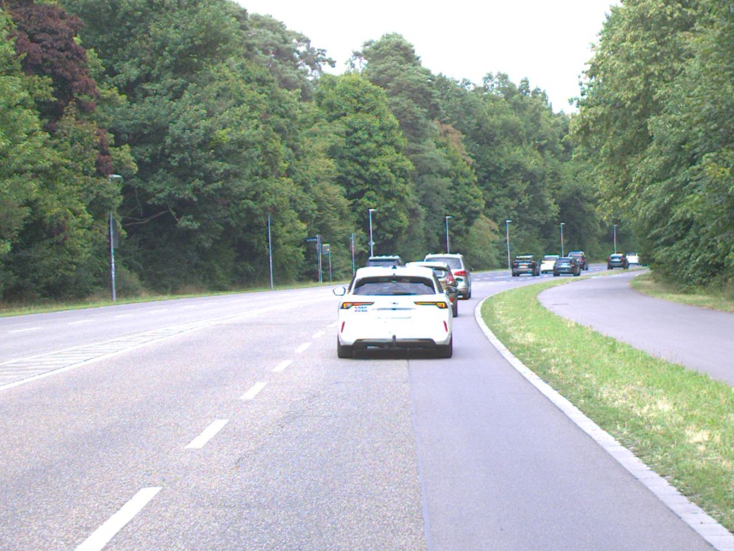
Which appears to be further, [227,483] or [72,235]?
[72,235]

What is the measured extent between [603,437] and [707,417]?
1.55 metres

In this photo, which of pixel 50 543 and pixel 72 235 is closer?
pixel 50 543

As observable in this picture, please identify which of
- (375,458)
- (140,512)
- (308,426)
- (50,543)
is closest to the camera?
(50,543)

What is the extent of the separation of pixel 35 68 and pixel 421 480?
6612 centimetres

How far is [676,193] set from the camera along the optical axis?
6972 centimetres

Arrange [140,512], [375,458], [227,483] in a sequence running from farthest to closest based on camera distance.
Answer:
[375,458], [227,483], [140,512]

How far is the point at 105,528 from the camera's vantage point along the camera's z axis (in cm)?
1174

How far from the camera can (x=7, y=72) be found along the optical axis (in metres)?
68.7

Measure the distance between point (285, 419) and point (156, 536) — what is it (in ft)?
26.4

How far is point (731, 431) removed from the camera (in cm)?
1734

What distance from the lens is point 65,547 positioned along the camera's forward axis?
431 inches

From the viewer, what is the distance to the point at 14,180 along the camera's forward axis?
230 ft

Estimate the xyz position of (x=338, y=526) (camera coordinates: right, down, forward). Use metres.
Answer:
(-0.16, 1.40, 11.75)

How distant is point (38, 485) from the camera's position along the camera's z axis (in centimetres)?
1395

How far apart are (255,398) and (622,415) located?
475 centimetres

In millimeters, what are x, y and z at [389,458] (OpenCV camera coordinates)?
(172, 1358, 15585)

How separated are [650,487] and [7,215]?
2235 inches

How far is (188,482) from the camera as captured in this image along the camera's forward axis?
45.8ft

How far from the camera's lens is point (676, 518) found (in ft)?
40.2

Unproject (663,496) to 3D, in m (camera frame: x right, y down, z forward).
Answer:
(1.91, 1.41, 13.41)

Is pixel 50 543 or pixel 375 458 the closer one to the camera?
pixel 50 543

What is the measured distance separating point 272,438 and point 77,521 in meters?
5.39
